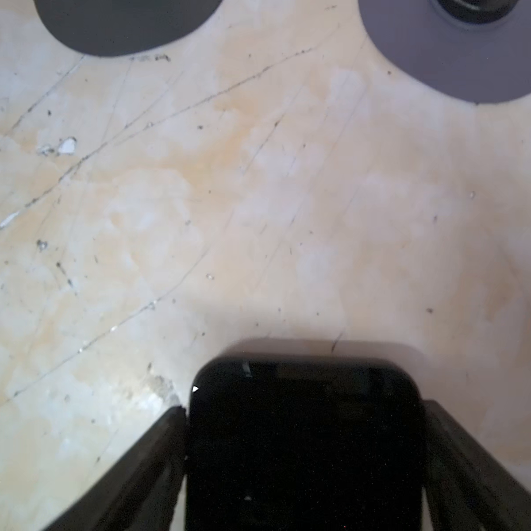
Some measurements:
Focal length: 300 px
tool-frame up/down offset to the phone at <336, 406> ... 0.011 metres up
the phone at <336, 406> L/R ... Right
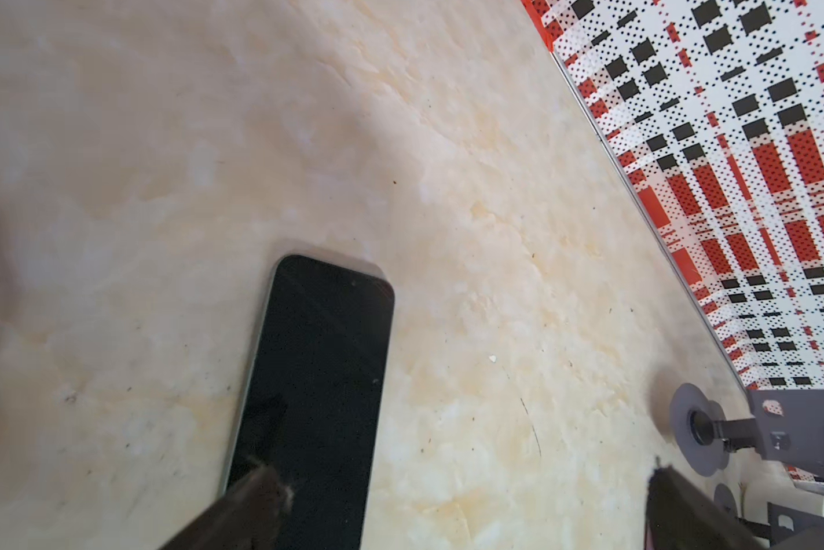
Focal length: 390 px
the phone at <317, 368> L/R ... Left
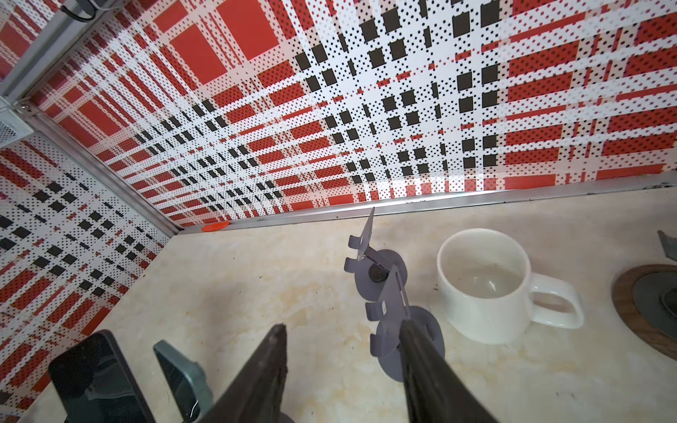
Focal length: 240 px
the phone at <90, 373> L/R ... Left
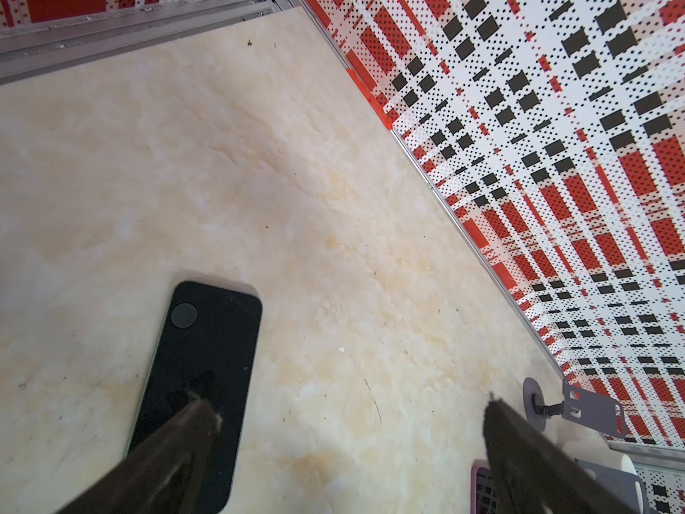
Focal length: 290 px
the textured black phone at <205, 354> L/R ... Left
